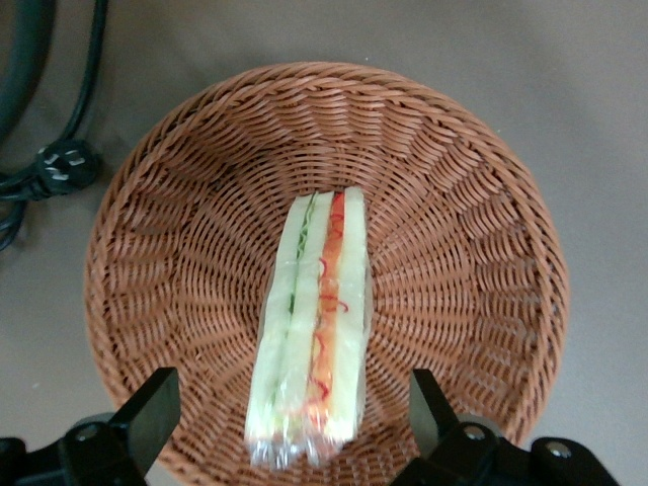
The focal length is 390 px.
In a left-right flipped copy of this picture, which side would the sandwich be on relative to the plug, right or left?
left
A crop window starts centred on the image; to bring it closer to the basket near 203,153, should it slide left or right?
left
Horizontally speaking, is the plug between the sandwich and the left edge of the image?
yes
